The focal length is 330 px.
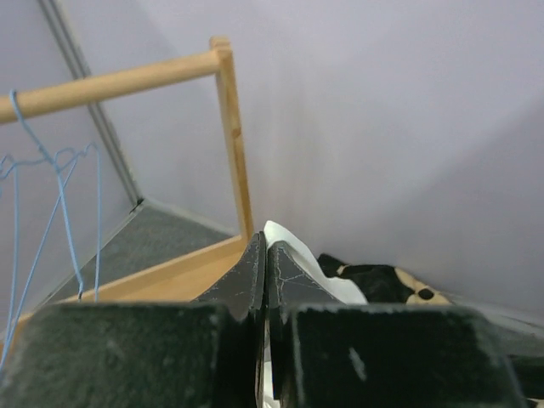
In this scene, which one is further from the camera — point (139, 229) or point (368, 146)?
point (139, 229)

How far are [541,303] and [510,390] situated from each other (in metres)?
0.854

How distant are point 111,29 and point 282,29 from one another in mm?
408

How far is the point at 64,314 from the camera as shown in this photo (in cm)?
3.4

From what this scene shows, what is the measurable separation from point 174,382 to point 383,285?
71.7 centimetres

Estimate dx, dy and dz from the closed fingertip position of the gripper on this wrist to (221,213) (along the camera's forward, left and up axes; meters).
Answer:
(0.807, 0.143, -0.008)

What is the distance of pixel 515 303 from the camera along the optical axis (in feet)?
2.306

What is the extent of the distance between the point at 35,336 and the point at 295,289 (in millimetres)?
60

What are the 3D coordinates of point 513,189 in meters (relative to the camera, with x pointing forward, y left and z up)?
(0.539, -0.397, 0.026)

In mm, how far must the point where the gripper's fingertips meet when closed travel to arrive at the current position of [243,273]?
54

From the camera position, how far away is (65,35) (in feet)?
2.464

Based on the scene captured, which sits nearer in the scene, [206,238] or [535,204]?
[535,204]

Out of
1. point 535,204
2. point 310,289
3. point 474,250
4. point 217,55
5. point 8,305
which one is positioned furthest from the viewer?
point 8,305

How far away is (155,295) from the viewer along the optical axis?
81.6cm

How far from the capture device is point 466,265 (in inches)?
27.09

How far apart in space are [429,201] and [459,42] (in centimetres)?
27.8

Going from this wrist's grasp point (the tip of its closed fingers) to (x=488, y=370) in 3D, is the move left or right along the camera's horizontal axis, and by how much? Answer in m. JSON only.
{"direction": "right", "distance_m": 0.022}

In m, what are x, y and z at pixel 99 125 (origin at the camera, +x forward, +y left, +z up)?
(0.907, 0.474, 0.220)

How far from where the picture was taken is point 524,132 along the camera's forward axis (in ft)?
1.569

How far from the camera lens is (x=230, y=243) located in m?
0.874

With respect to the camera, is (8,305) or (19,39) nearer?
(19,39)

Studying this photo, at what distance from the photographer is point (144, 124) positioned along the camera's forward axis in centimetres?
85.7

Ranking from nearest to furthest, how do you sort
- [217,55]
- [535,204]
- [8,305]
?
[217,55]
[535,204]
[8,305]

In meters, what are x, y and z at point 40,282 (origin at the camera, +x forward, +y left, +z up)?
(0.886, 0.625, -0.209)

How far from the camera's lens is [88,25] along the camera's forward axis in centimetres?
71.9

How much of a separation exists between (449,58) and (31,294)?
1.070m

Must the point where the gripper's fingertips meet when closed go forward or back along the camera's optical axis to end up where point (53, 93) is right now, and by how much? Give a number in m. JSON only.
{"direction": "forward", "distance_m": 0.214}
